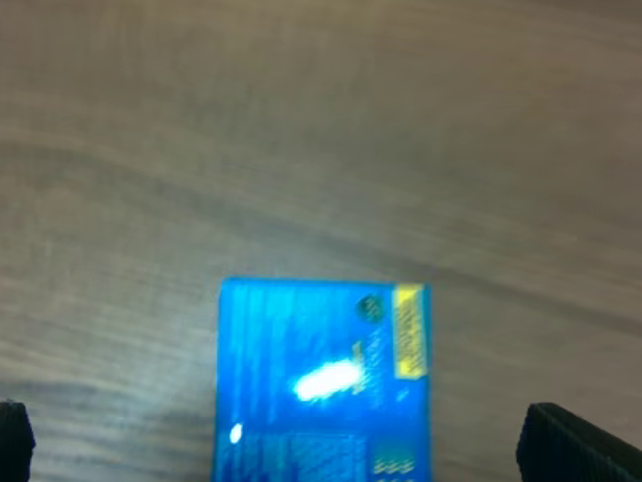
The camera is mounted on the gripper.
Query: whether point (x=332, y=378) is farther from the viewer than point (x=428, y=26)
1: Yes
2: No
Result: 2: No
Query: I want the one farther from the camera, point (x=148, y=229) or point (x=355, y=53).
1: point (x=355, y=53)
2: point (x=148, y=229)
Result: 1: point (x=355, y=53)
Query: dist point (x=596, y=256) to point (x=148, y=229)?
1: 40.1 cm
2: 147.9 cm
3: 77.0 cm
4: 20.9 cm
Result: 4: 20.9 cm
